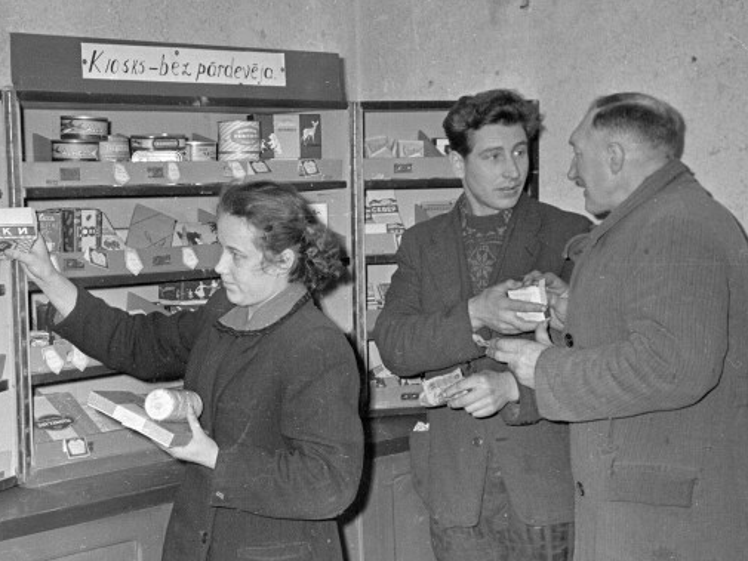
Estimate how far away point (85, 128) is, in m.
3.73
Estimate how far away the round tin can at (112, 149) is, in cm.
378.5
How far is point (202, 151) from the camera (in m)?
4.02
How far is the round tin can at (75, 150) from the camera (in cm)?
368.2
